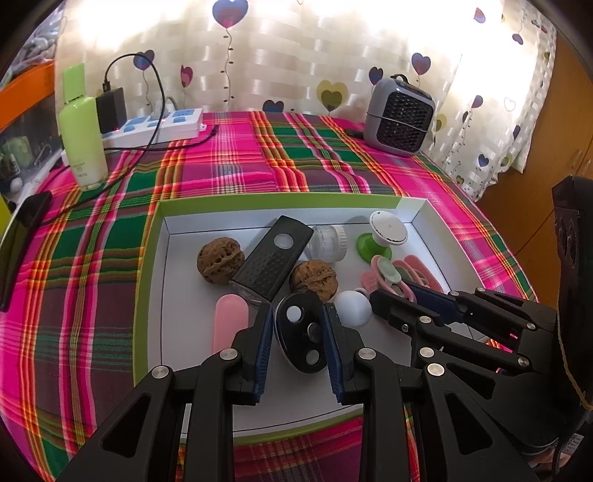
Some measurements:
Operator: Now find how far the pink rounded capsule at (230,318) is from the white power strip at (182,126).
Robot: 11.0 inches
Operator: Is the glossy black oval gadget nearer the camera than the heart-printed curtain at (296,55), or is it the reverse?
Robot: The glossy black oval gadget
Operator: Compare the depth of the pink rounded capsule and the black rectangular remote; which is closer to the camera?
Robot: The pink rounded capsule
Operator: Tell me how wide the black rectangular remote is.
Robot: 1.1 inches
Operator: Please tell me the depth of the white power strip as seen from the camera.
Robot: 9.9 inches
